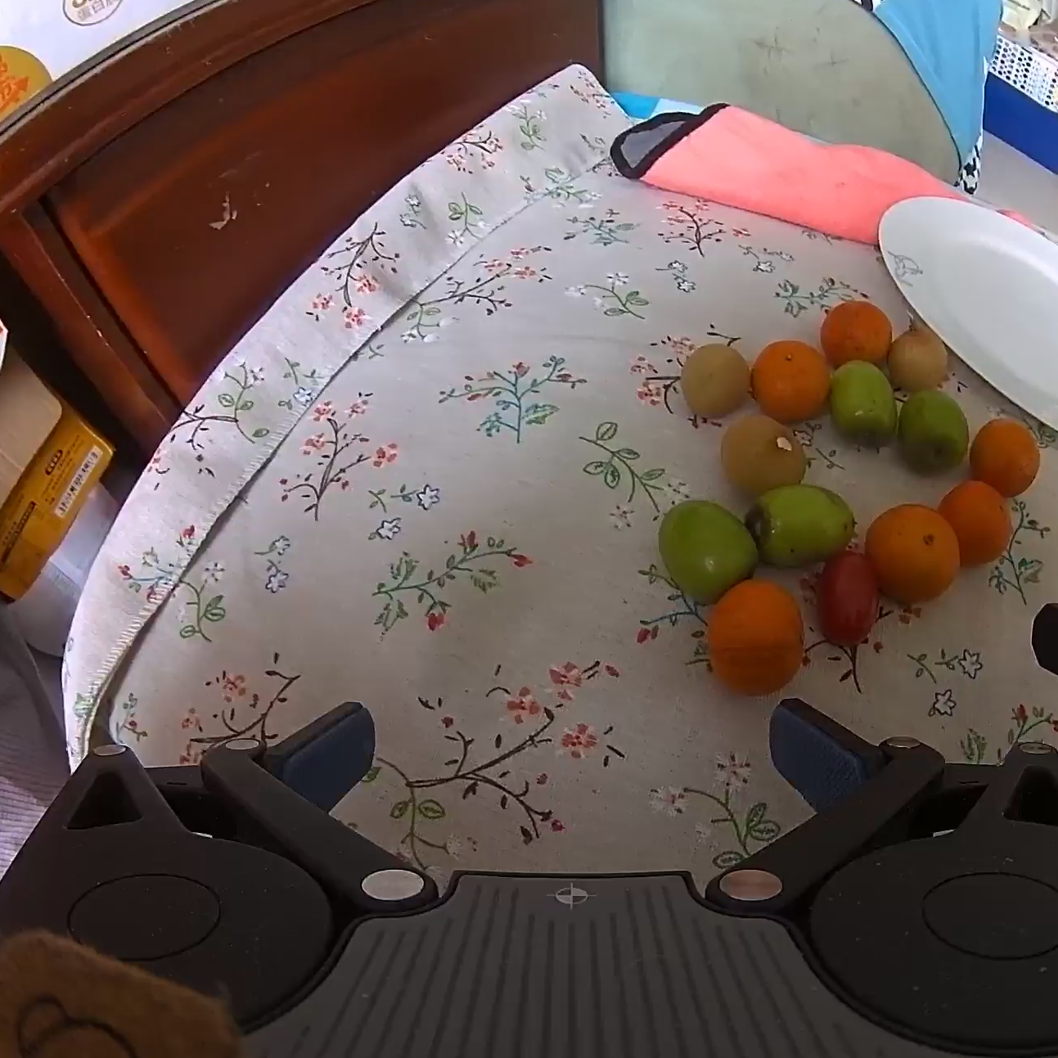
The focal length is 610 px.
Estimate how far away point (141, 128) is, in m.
0.146
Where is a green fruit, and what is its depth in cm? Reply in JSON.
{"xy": [706, 550], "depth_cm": 18.1}
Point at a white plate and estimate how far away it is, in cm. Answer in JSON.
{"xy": [1002, 294], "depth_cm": 26.2}
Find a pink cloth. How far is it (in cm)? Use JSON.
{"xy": [747, 162], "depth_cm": 29.0}
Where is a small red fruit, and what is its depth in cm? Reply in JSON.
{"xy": [848, 583], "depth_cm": 17.8}
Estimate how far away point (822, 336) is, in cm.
23.4
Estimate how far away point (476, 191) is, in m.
0.302
